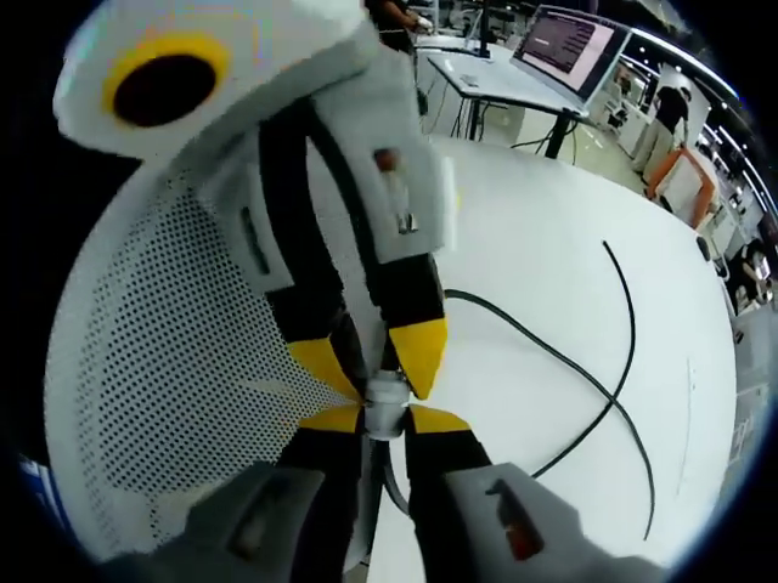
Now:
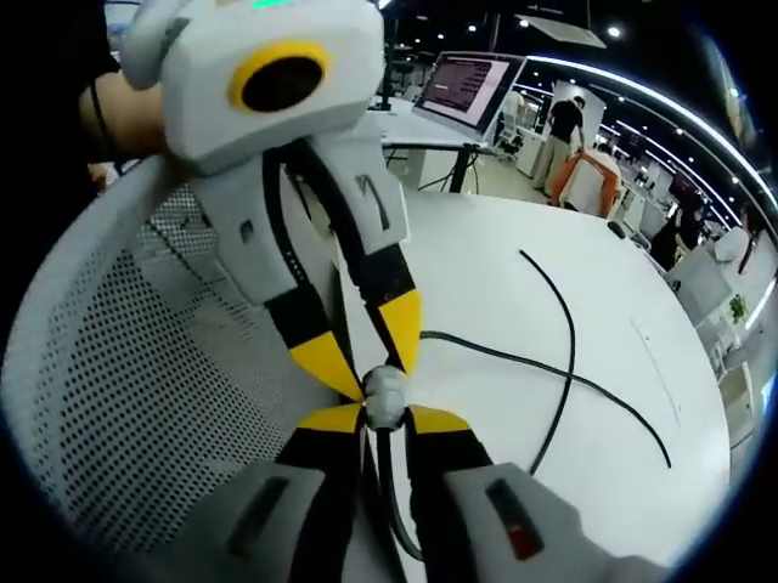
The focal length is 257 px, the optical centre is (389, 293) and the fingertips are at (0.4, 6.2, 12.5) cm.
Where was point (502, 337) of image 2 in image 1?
[561, 334]
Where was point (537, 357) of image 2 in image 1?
[590, 368]
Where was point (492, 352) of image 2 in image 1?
[546, 349]
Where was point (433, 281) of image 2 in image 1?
[506, 251]
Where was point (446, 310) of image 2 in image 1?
[511, 288]
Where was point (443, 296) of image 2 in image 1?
[512, 270]
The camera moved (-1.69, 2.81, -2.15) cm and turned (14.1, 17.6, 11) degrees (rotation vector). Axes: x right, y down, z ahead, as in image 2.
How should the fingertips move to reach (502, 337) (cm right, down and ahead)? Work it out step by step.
Match in image 1: (561, 334)
Lens distortion: too large to triangulate
Depth by eye: about 30.6 cm
Right of the camera: about 14.6 cm
Down from the camera: about 5.6 cm
Offset = (right, down, depth) - fingertips = (14.6, 5.6, 30.6) - (0.4, 6.2, 12.5) = (14.2, -0.6, 18.1) cm
If I closed now, would that point be between the fingertips? no
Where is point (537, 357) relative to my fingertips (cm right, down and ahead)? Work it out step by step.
Match in image 1: (590, 368)
Lens distortion: too large to triangulate
Depth by eye: about 28.8 cm
Right of the camera: about 19.3 cm
Down from the camera: about 8.4 cm
Offset = (right, down, depth) - fingertips = (19.3, 8.4, 28.8) - (0.4, 6.2, 12.5) = (18.9, 2.2, 16.3) cm
If I closed now, would that point be between the fingertips? no
